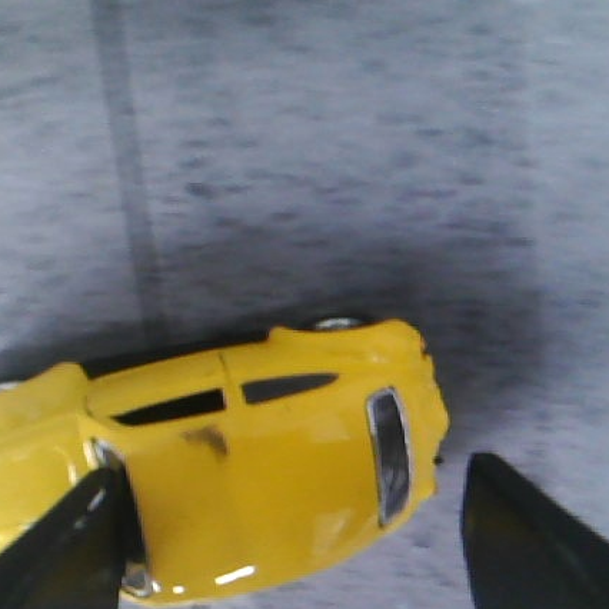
Lining up with the yellow beetle at pixel (193, 461) — what's the left/right and up/down move for the gripper? left: 1.8 cm / up: 1.1 cm
